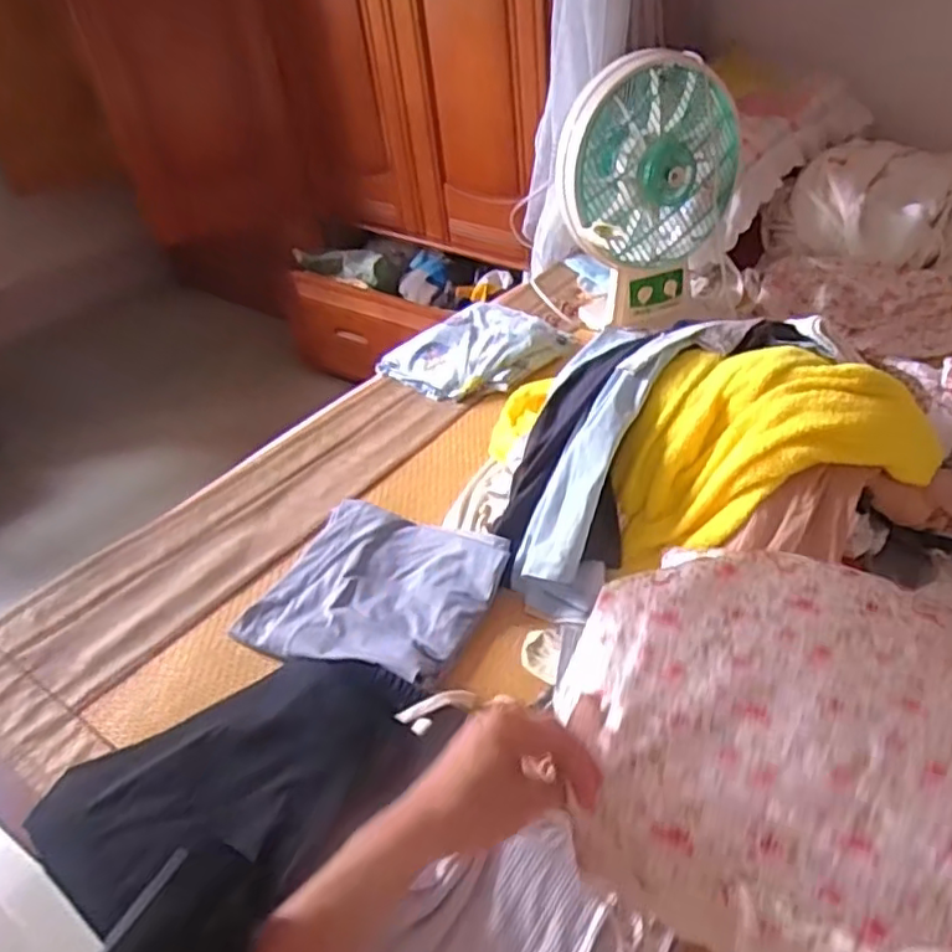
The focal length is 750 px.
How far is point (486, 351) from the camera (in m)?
1.143
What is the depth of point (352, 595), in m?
0.766
